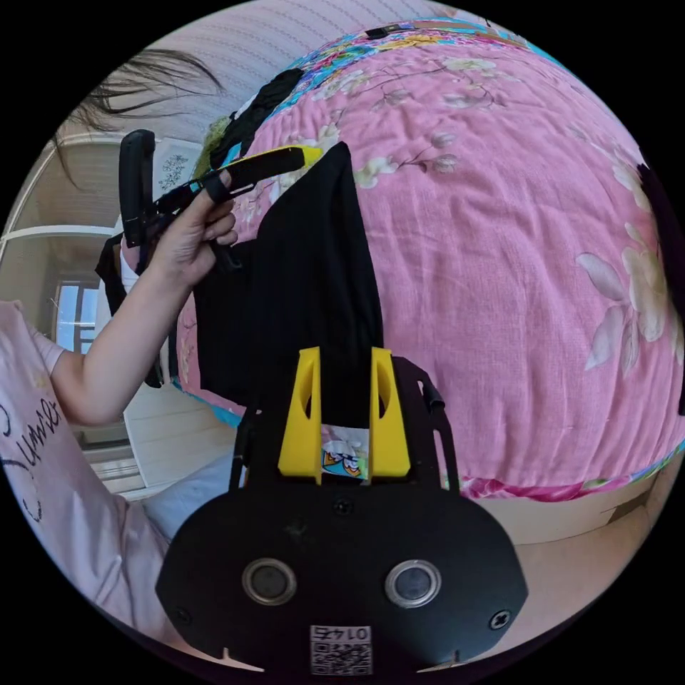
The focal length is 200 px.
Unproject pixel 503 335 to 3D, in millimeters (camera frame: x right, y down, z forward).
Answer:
(116, -11, 119)

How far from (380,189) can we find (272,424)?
22.6 cm

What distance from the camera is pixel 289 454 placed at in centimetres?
6.3

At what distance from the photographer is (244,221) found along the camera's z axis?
0.363 m

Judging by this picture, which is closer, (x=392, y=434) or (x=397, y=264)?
(x=392, y=434)

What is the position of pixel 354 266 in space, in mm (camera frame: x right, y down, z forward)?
(9, -80, 181)

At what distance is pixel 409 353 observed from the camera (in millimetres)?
166

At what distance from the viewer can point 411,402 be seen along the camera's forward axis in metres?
0.081

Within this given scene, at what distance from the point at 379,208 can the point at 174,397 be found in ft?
5.643

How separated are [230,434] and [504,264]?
1.975 metres

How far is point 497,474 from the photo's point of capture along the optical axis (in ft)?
0.434

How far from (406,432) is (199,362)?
1.766ft

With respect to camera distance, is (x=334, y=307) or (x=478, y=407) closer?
(x=478, y=407)

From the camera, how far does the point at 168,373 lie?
0.730 meters

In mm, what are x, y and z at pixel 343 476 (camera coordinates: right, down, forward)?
(-2, 168, 238)

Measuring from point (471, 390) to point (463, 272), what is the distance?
9.2 cm

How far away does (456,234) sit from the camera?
13.3cm

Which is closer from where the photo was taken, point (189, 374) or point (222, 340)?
point (222, 340)

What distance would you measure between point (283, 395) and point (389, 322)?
12.1cm

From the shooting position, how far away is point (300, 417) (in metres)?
0.076

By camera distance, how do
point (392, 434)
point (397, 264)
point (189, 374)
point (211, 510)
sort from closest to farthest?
point (211, 510)
point (392, 434)
point (397, 264)
point (189, 374)

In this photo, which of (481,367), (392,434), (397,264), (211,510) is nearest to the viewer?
(211,510)

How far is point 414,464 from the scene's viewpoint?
0.193 feet
